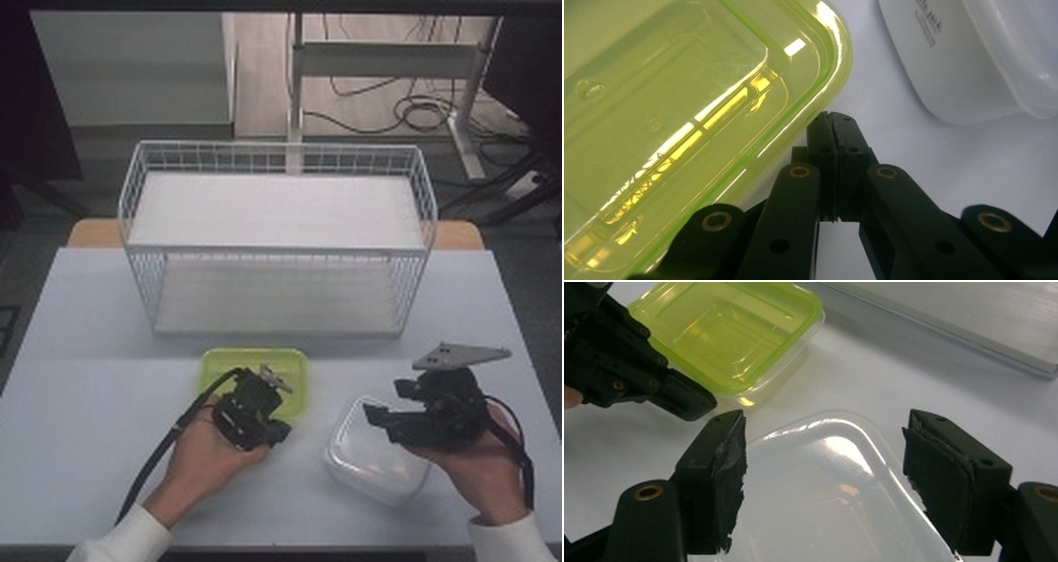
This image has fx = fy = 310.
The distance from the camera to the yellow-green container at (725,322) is 30.5 cm.
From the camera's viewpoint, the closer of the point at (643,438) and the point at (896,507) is the point at (896,507).
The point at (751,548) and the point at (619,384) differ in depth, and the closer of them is the point at (619,384).
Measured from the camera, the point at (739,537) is 21.5 cm away.
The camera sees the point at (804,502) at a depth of 22.0 cm.
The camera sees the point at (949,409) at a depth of 23.8 cm.
